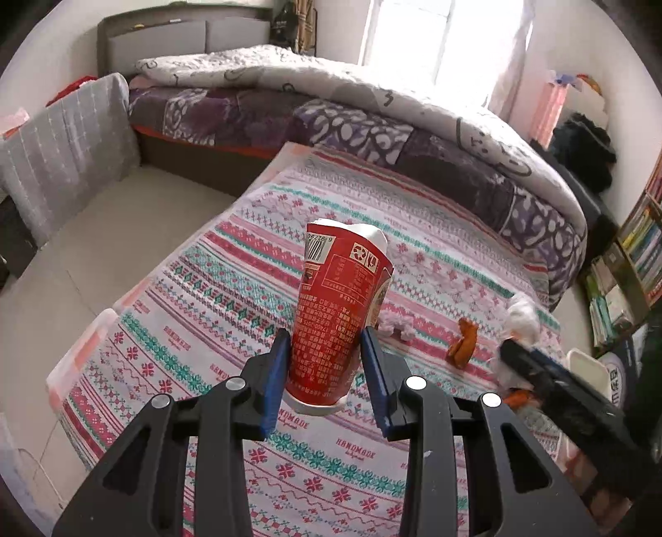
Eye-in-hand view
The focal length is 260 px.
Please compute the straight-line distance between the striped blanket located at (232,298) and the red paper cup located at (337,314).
Roughly 199 millimetres.
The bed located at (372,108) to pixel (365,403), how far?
Roughly 613 millimetres.
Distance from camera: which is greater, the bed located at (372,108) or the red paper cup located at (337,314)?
The bed.
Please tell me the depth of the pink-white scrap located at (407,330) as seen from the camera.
Roughly 271 millimetres.
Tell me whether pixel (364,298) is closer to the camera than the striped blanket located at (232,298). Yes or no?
Yes.
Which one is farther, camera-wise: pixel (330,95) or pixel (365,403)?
Pixel (330,95).
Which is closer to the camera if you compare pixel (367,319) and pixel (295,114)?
Pixel (367,319).
